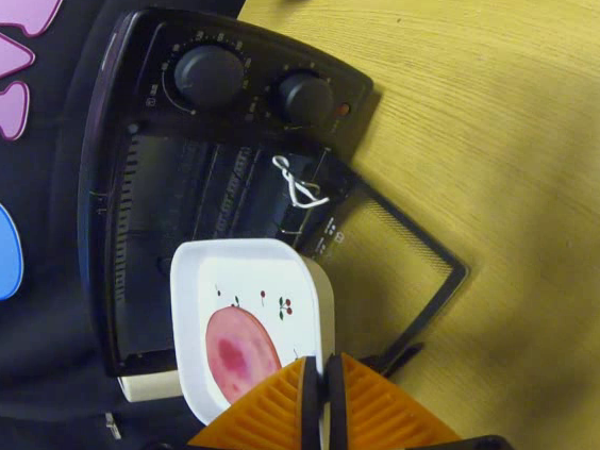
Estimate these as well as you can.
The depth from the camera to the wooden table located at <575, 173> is 15 centimeters.
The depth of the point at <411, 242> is 23 centimeters.
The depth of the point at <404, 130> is 24 centimeters.
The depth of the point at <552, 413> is 15 centimeters.
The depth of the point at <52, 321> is 69 centimeters.
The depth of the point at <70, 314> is 72 centimeters.
